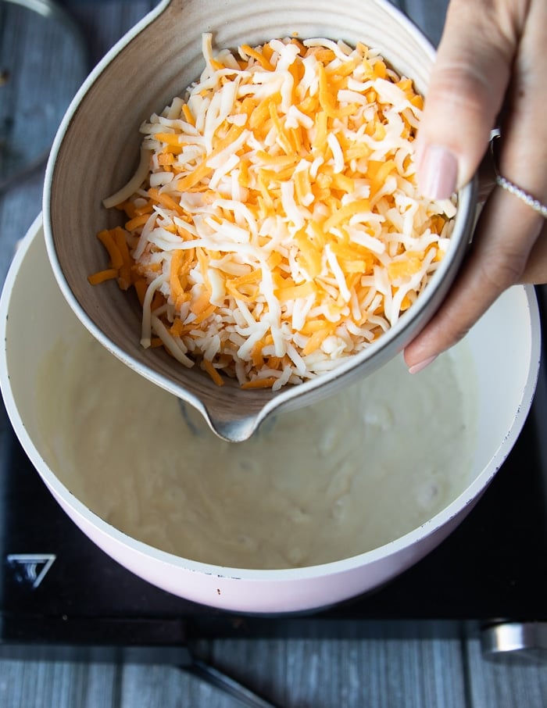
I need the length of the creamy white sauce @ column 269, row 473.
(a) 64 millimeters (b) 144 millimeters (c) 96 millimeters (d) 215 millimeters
(b) 144 millimeters

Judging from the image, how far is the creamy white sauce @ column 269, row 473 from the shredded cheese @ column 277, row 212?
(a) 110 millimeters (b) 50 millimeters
(a) 110 millimeters

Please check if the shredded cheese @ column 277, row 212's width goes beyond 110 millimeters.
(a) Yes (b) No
(b) No

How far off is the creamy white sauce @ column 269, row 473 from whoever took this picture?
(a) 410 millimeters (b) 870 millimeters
(a) 410 millimeters

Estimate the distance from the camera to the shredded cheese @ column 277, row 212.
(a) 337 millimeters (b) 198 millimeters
(a) 337 millimeters

